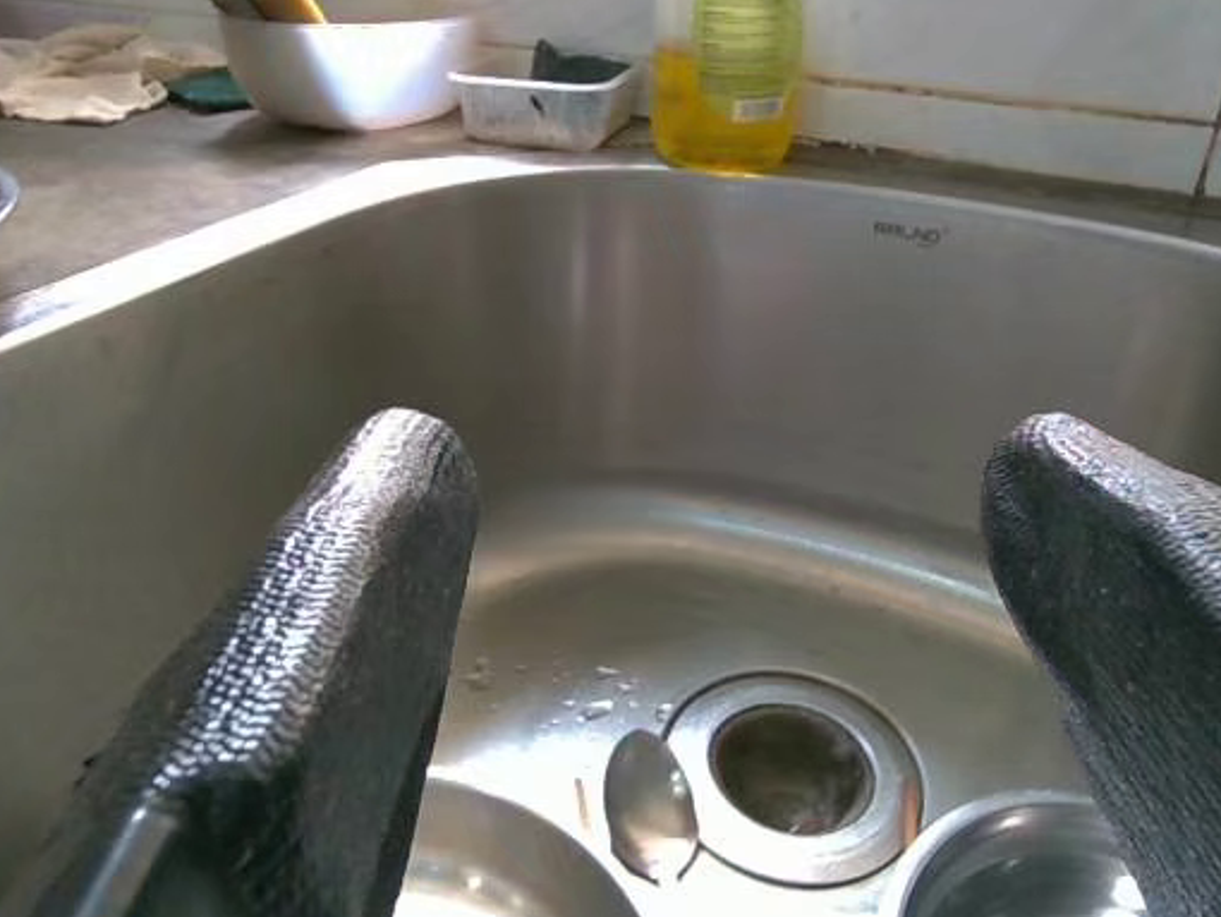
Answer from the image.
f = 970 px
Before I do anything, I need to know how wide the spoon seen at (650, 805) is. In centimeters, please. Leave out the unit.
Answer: 3.4
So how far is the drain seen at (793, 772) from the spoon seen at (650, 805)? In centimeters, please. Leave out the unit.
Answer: 6.5
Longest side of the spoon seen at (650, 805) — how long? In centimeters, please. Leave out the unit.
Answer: 6.3
